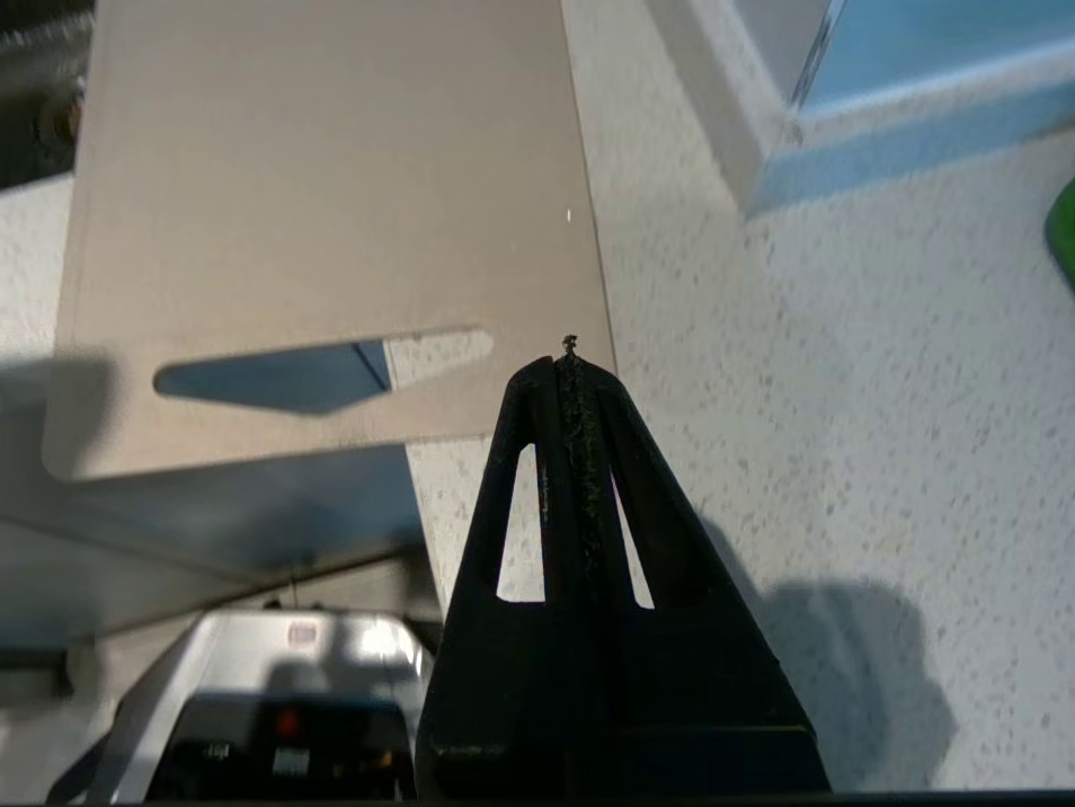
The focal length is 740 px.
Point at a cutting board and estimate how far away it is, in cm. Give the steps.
Location: (334, 198)
Edges: (69, 239), (595, 239)
Size in the image = 595 − 69 = 526 px
Actual size ≈ 25.1 cm
Depth = focal length × actual size / size in the image = 740 × 25.1 / 526 = 35.3 cm
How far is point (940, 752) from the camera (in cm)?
24.6
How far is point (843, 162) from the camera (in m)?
0.293
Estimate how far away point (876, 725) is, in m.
0.250
